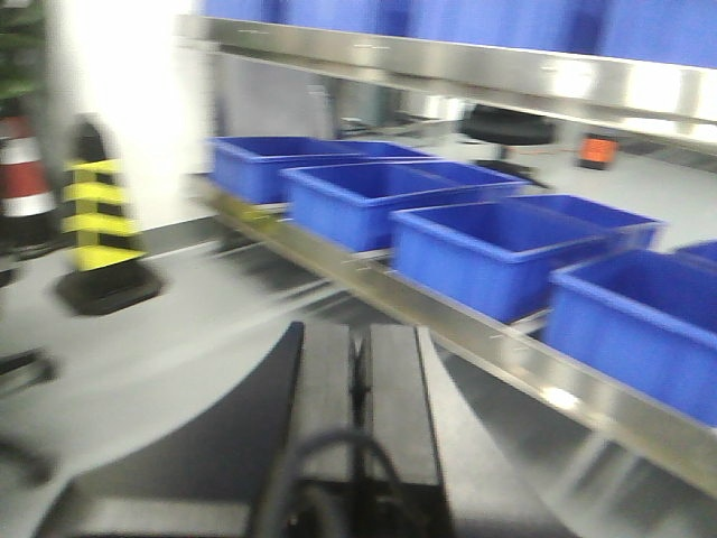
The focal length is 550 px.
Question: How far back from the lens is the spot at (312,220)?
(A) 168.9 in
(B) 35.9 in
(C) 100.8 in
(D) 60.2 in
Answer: D

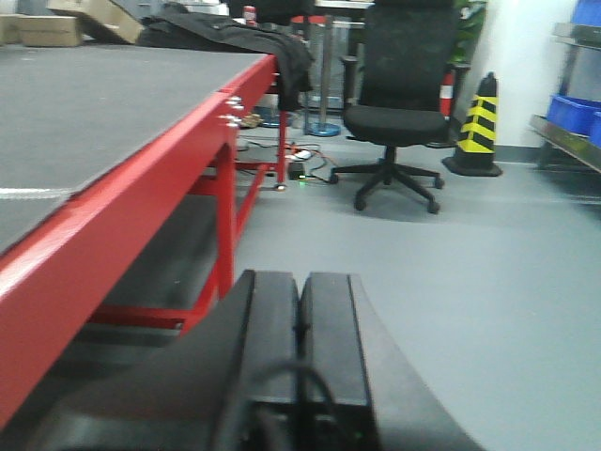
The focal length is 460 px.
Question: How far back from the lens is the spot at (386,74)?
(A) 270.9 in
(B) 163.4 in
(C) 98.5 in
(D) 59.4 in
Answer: C

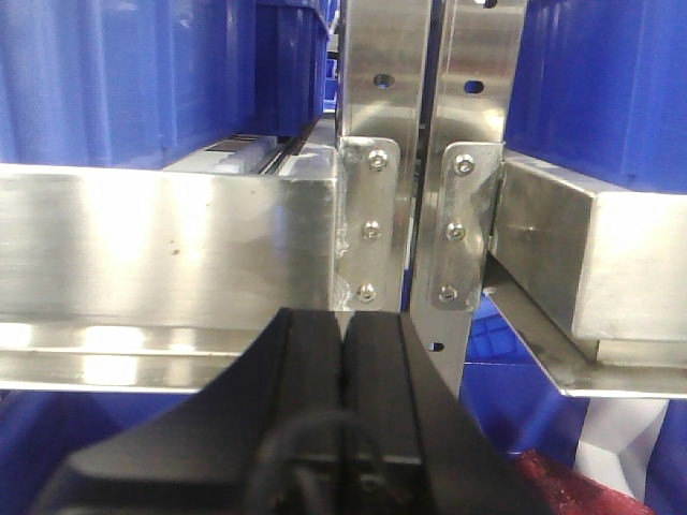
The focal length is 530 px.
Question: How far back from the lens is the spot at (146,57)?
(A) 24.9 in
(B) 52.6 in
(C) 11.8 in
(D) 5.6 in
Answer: C

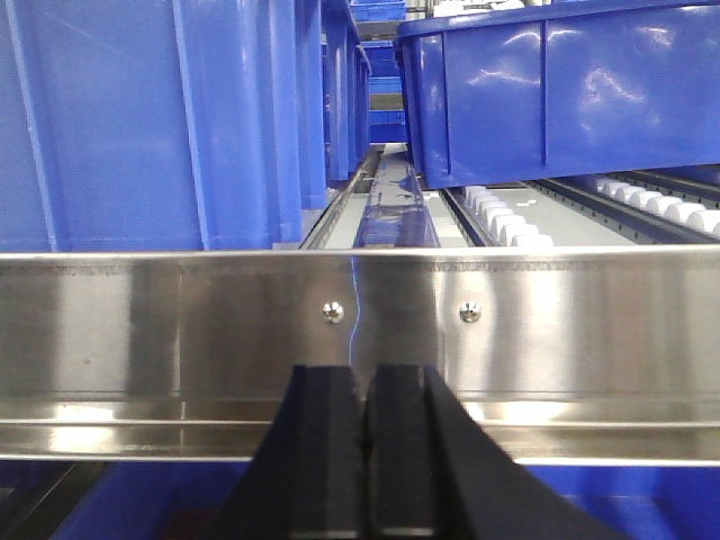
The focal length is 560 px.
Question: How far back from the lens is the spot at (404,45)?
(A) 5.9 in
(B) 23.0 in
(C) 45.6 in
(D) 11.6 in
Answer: B

